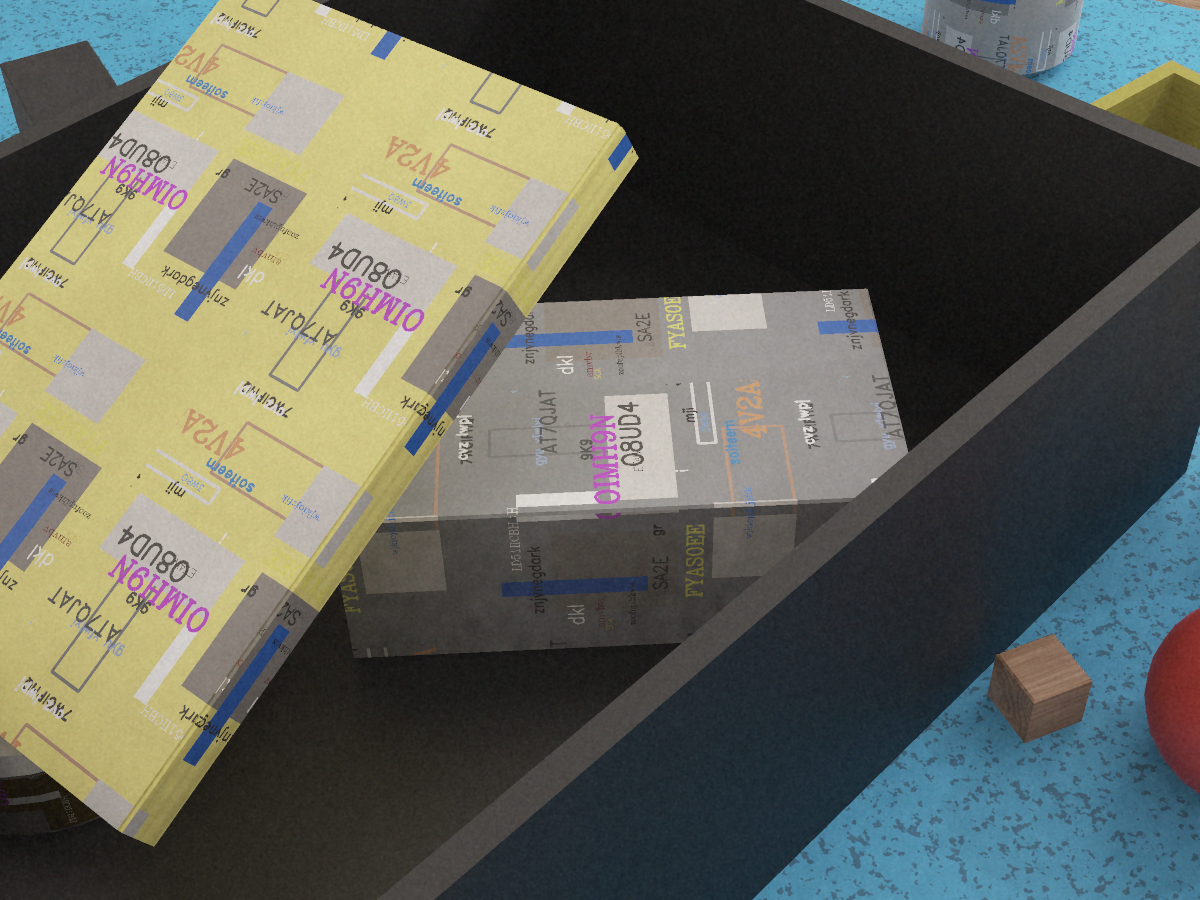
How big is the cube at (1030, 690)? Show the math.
Actual span ~ 2.8 cm
Edge pixels: (995, 704), (1083, 670)
Apparent span = sqrt((1083 - 995)**2 + (704 - 670)**2) = 94 px
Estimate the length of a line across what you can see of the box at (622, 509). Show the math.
Actual span ~ 11.2 cm
Edge pixels: (613, 300), (629, 644)
Apparent span = sqrt((629 - 613)**2 + (644 - 300)**2) = 344 px
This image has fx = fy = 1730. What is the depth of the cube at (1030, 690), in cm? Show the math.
Distance from the camera = focal length * actual span / apparent span = 1730 * 2.8 / 94 = 51.5 cm
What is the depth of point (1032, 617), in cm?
54.0
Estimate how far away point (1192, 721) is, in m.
0.47
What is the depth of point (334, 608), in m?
0.55
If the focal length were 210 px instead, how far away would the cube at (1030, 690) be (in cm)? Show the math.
Distance from the camera = focal length * actual span / apparent span = 210 * 2.8 / 94 = 6.3 cm
